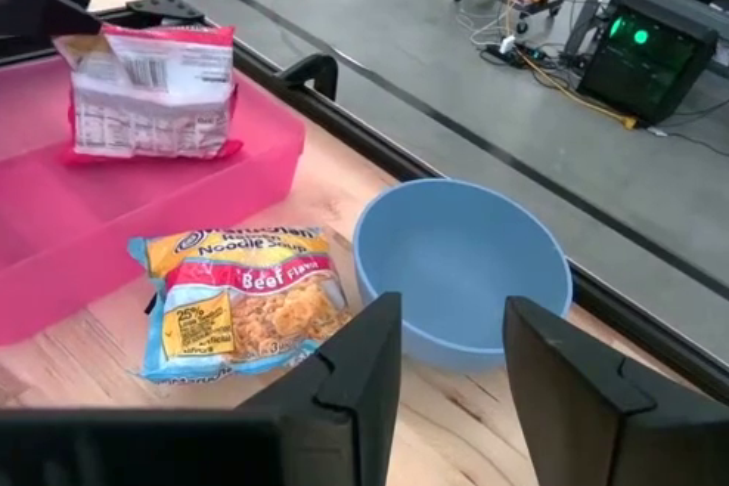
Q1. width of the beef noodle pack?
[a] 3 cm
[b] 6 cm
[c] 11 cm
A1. c

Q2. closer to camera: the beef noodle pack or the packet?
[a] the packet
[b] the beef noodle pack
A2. b

